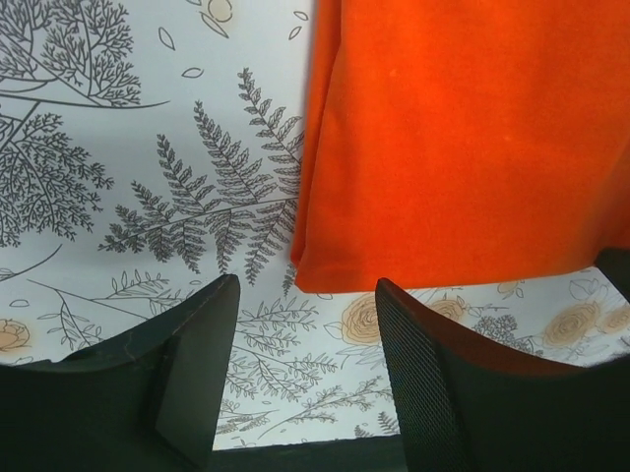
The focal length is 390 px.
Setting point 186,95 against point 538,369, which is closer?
point 538,369

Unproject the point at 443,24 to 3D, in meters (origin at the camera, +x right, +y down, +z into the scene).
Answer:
(0.044, -0.070, 0.123)

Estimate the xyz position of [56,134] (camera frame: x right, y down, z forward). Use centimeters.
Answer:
(-8.4, -3.5, 12.8)

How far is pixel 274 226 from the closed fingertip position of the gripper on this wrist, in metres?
0.03

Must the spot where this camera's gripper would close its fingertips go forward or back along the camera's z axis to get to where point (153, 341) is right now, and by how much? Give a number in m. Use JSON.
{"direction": "back", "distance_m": 0.067}

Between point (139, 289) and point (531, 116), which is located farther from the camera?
point (139, 289)

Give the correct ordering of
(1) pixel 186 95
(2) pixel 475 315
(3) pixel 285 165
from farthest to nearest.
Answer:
(2) pixel 475 315 > (3) pixel 285 165 > (1) pixel 186 95

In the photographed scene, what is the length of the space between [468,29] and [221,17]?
0.08 m

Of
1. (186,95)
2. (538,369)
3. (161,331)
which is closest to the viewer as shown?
(538,369)

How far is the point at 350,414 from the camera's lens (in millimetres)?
254

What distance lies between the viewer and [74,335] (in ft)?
0.57

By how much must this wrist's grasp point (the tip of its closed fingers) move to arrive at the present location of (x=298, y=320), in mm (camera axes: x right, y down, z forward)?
(-3, 23, 48)

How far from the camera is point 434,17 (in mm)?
122

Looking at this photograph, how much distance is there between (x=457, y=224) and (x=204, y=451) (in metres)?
0.12

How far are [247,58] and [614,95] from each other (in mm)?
137

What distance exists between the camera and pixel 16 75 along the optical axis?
11.7cm

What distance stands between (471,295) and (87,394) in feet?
0.68

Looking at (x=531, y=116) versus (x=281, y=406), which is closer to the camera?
(x=531, y=116)

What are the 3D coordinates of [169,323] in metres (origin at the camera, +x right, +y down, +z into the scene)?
(-0.034, 0.021, 0.096)

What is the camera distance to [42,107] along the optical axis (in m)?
0.12

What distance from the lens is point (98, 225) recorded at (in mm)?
148

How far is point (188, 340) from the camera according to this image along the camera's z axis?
0.09 metres

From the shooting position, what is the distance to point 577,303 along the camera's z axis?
24.4 centimetres

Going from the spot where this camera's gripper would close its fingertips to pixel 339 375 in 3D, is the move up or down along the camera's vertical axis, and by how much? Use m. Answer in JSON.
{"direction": "down", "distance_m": 0.063}

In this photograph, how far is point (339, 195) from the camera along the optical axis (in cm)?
14.5

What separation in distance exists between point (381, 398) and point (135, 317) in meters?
0.16

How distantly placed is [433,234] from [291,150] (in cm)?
6.8
